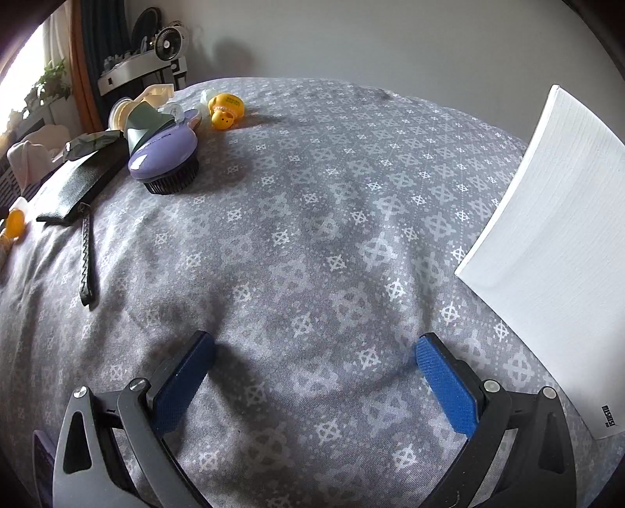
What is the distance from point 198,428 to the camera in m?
0.08

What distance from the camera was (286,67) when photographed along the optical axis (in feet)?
2.42

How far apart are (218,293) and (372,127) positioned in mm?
226

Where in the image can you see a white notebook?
[547, 242]

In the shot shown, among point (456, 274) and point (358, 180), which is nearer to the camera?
point (456, 274)

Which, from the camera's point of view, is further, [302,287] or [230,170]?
[230,170]

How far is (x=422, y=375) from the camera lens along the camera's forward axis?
0.09 meters

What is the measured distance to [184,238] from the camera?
0.13 meters

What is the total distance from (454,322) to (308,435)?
0.09m

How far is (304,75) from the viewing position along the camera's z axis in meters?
0.75

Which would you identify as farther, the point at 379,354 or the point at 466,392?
the point at 379,354

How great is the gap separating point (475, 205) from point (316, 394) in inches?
6.74

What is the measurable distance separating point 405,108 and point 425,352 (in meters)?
0.32

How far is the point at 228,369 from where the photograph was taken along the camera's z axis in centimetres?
9.3

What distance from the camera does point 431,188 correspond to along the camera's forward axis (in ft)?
0.52

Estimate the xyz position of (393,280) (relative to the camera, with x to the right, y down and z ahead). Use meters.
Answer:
(0.043, 0.008, 0.116)

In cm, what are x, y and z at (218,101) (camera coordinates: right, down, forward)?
(-9.8, -17.7, 19.6)

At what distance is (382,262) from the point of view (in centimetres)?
12.2
